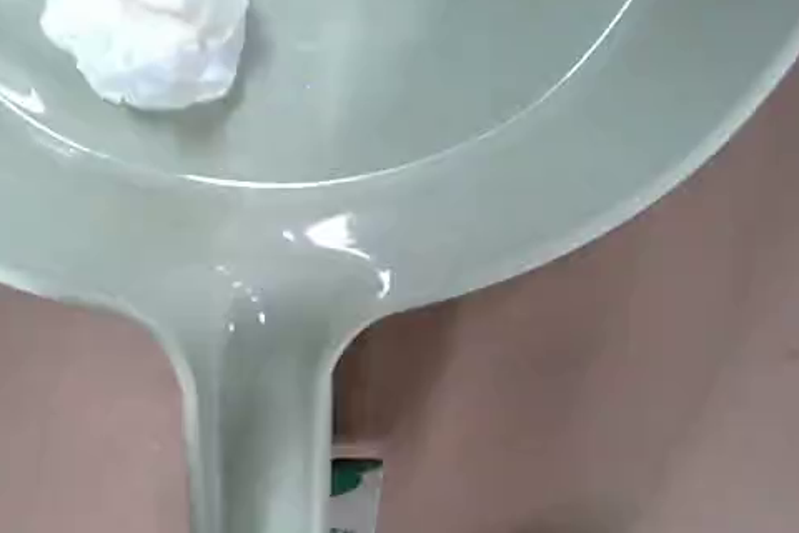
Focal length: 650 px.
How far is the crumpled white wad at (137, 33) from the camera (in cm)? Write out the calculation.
True size ≈ 5.0 cm
Endpoints: (44, 33), (243, 33)
Size in pixels = 243 − 44 = 199 px
Distance from the camera = focal length × true size ÷ size in pixels = 650 × 5.0 ÷ 199 = 16.3 cm
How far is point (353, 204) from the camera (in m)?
0.163
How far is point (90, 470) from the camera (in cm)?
21.9
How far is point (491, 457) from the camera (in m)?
0.210
